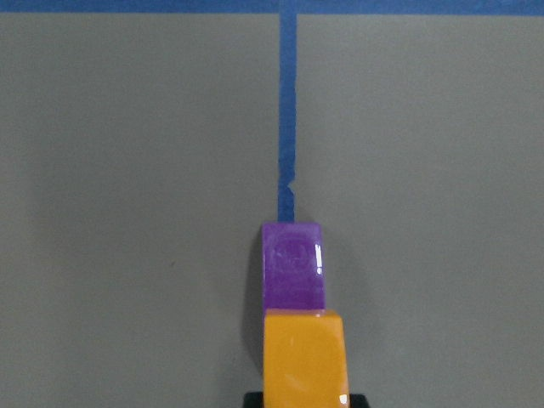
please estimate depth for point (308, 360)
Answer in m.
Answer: 0.149m
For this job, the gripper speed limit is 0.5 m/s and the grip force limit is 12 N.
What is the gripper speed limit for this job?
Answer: The gripper speed limit is 0.5 m/s.
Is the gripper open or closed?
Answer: I can't tell for sure, because only small dark parts show at the bottom edge of the photo.
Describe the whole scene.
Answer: A plain grey surface has a blue strip along its top edge and another running down the middle. Below the end of the middle strip is a purple block, with an orange block overlapping its lower end. Small dark parts show on either side of the orange block at the bottom edge.
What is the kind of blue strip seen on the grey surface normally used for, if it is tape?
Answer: Marking lines or masking areas
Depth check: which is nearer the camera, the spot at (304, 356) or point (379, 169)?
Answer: the spot at (304, 356)
